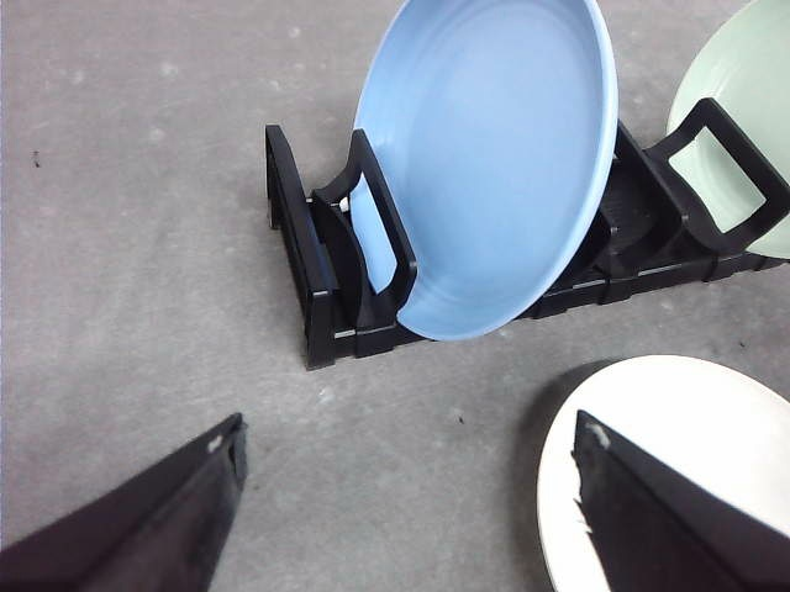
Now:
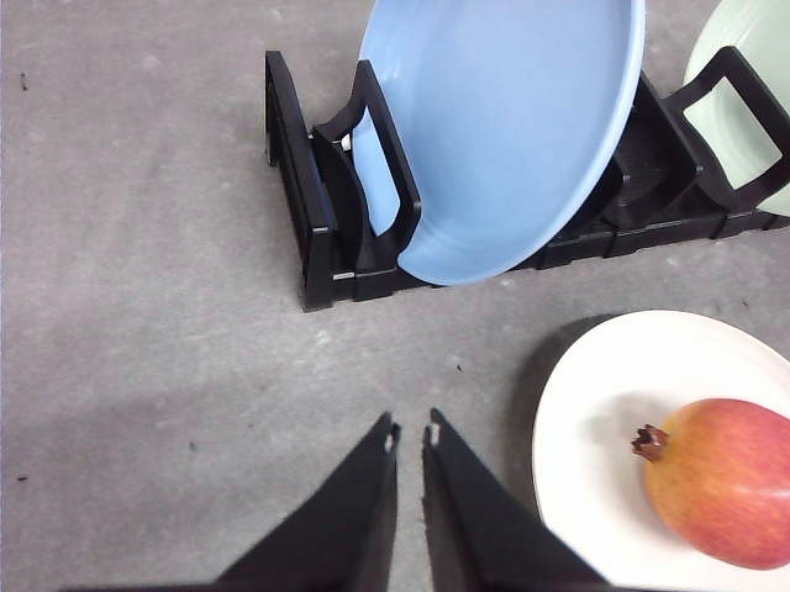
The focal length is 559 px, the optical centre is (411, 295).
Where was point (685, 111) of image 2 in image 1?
[670, 160]
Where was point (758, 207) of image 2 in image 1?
[748, 249]
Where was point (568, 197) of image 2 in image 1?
[556, 256]
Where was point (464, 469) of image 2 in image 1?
on the gripper
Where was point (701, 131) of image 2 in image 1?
[687, 178]
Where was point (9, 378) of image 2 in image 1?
[20, 448]
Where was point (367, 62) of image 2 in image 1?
[361, 131]
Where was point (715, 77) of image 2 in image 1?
[696, 127]
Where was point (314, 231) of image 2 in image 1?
[314, 294]
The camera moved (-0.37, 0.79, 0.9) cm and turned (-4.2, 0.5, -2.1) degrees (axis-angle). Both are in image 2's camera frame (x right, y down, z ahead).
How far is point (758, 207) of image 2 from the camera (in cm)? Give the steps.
Same point in image 1: (748, 249)
Lens distortion: small
With the camera's turn undone = (748, 249) rotated by (4.2, -0.5, 2.1) degrees = (746, 220)
Parallax in y = 220 - 207 = 13 px
Pixels from centre = 220 - 295 = -75 px
Depth = (focal length · move down - pixels from centre · move ahead) / parallax = (559 · 0.79 - (-75) · 0.9) / 13 = (441.61 - (-67.5)) / 13 = 509.11 / 13 = 39.2 cm
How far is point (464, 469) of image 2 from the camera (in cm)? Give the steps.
Same point in image 1: it moves with the camera, so can't triangulate
Estimated depth ≈ 9.8 cm
